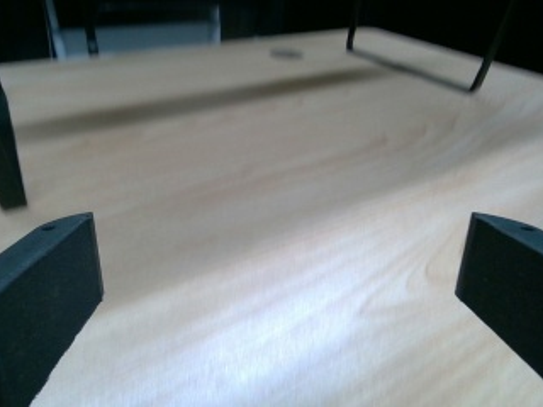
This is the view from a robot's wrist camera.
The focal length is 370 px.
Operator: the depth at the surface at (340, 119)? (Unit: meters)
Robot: About 0.442 m.
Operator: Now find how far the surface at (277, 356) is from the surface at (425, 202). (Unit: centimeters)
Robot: 19.4 cm
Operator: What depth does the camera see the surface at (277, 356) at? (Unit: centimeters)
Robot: 17.2 cm or so.
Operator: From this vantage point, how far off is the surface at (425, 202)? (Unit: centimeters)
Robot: Looks like 30.7 cm.
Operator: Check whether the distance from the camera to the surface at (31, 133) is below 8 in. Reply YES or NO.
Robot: NO
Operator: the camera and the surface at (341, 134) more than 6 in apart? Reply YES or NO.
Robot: YES
